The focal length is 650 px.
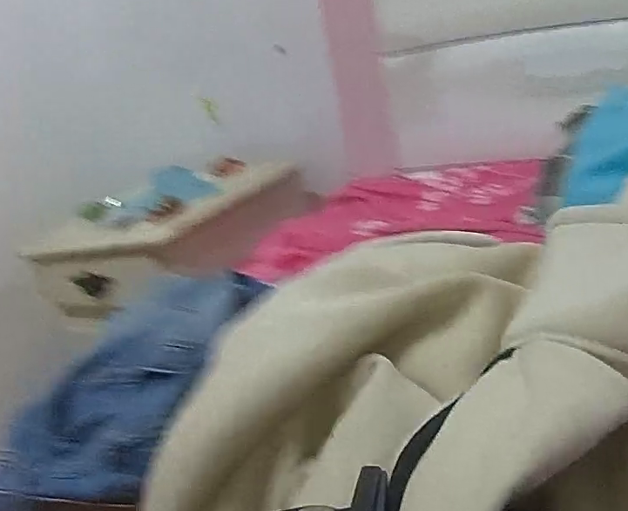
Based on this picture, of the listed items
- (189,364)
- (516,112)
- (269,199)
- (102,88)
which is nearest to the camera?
(189,364)

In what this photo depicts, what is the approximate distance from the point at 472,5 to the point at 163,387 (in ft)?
2.578

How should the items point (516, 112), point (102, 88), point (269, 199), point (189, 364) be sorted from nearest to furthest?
point (189, 364) < point (516, 112) < point (269, 199) < point (102, 88)

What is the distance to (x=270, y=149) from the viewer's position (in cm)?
135.0

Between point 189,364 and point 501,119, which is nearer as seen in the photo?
point 189,364

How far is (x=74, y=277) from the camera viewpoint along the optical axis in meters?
1.284

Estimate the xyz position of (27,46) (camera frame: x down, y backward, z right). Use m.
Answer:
(-0.544, -1.484, -0.735)

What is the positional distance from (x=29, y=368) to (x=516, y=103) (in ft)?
4.225

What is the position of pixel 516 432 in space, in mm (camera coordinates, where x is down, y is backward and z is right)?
(27, -95, 31)

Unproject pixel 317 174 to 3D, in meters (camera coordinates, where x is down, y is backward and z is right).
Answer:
(-0.161, -1.292, 0.005)

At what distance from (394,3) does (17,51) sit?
1004 mm

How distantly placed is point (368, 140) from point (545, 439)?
1.065 metres

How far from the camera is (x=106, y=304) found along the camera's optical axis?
1251 millimetres

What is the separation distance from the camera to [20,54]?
1477 mm

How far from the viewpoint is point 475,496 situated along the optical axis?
88 millimetres

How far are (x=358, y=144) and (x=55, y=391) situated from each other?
33.01 inches

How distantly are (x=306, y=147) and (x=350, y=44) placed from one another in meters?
0.263

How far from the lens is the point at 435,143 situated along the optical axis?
1.017 m

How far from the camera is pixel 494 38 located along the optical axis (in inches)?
35.18

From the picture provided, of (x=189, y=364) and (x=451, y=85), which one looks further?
(x=451, y=85)

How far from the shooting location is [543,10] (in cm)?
83.4

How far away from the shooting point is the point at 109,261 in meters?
1.166

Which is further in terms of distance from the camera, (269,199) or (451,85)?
(269,199)
